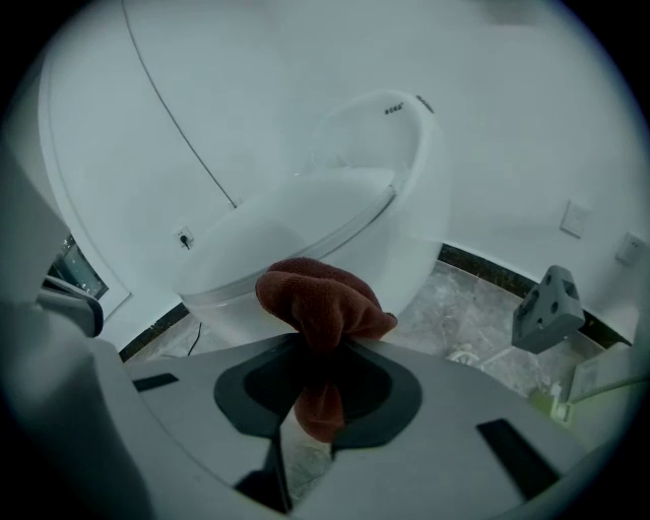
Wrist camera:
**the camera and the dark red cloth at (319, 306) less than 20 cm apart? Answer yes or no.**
Yes

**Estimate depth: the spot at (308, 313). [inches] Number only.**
3.4

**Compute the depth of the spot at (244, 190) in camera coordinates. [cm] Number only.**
77.5

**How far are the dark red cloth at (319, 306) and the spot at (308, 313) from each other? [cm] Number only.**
0.8

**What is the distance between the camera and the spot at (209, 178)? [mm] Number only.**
646

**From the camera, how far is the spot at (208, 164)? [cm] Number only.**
61.3

